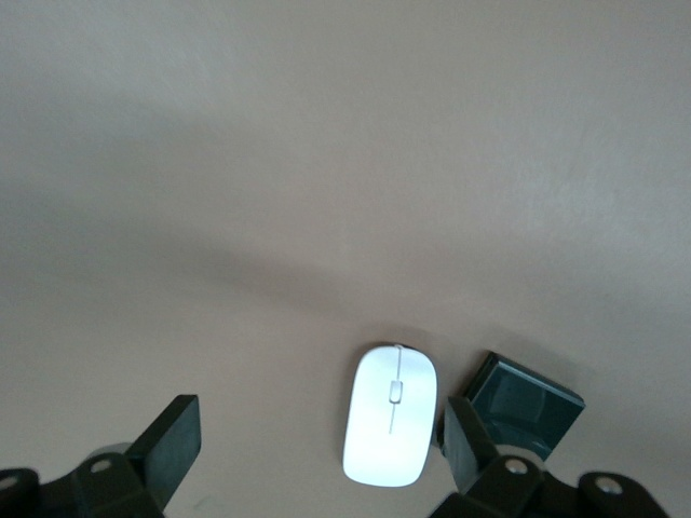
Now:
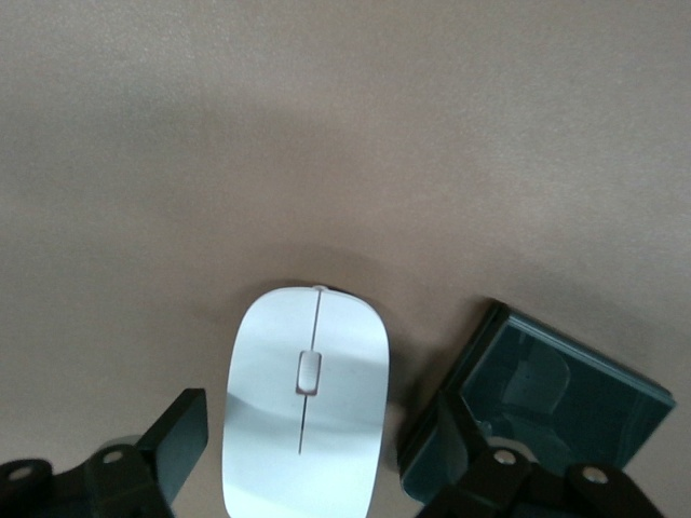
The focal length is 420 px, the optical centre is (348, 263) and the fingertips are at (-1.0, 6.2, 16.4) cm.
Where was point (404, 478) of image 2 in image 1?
[442, 449]
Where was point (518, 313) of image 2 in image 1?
[503, 359]
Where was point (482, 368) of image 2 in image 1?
[482, 391]
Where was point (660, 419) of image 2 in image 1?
[577, 415]
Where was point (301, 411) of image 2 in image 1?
[391, 412]
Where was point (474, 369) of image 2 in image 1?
[478, 392]
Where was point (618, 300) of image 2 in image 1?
[557, 351]
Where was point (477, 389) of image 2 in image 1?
[481, 401]
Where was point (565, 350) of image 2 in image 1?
[528, 379]
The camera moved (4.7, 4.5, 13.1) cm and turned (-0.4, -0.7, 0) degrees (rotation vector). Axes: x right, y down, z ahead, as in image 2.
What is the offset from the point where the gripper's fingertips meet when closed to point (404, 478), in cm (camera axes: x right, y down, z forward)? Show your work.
Same point in image 1: (442, 449)
Lens distortion: small
Without the rotation = (442, 449) rotated by (0.4, 0.7, 0) degrees = (447, 446)
Shift in x = 447 - 404 = 43 px
Pixels from centre = 447 - 348 = 99 px
Depth = (focal length * move right - pixels from centre * move ahead) / shift = (420 * 4.7 - 99 * 13.1) / 43 = (1974 - 1296.9) / 43 = 677.1 / 43 = 15.7 cm
Right of the camera = (x - centre x) * depth / focal length = (404 - 348) * 15.7 / 420 = 2.1 cm
Down from the camera = (y - centre y) * depth / focal length = (478 - 263) * 15.7 / 420 = 8.0 cm
Offset = (right, down, depth) - fingertips = (2.1, 8.0, 15.7) - (-1.0, 6.2, 16.4) = (3.1, 1.8, -0.7) cm
Between the fingers? no
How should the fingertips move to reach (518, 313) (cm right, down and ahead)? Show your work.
Same point in image 1: (503, 359)
Lens distortion: small
Without the rotation = (503, 359) rotated by (0.4, 0.7, 0) degrees = (509, 356)
Shift in y = 356 - 313 = 43 px
Pixels from centre = 356 - 263 = 93 px
Depth = (focal length * move down - pixels from centre * move ahead) / shift = (420 * 4.5 - 93 * 13.1) / 43 = (1890 - 1218.3) / 43 = 671.7 / 43 = 15.6 cm
Right of the camera = (x - centre x) * depth / focal length = (518 - 348) * 15.6 / 420 = 6.3 cm
Down from the camera = (y - centre y) * depth / focal length = (313 - 263) * 15.6 / 420 = 1.9 cm
Offset = (right, down, depth) - fingertips = (6.3, 1.9, 15.6) - (-1.0, 6.2, 16.4) = (7.3, -4.3, -0.8) cm
Between the fingers? no
